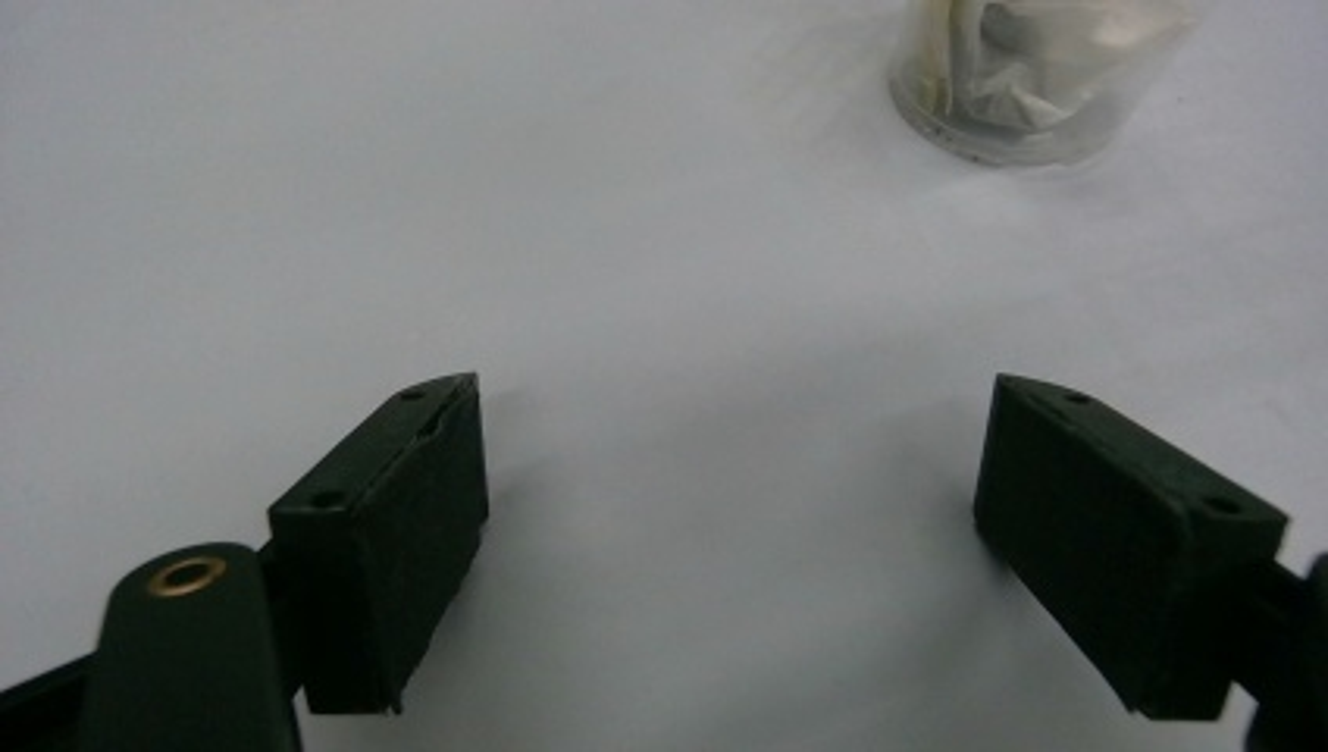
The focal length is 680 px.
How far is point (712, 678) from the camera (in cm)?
9.5
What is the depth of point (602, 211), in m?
0.139
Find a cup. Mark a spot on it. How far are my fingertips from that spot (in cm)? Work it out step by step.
Where the fingertips would meet: at (722, 421), depth ≈ 11.4 cm
Cup: at (1035, 70), depth ≈ 13.1 cm
Forward = object depth - fingertip depth = 13.1 - 11.4 = 1.7 cm
Right of the fingertips ≈ 6.2 cm
Down from the fingertips ≈ -6.7 cm
Straight-line distance = √(forward² + right² + down²) = √(1.7² + 6.2² + (-6.7)²) = 9.3 cm
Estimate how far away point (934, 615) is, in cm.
9.8
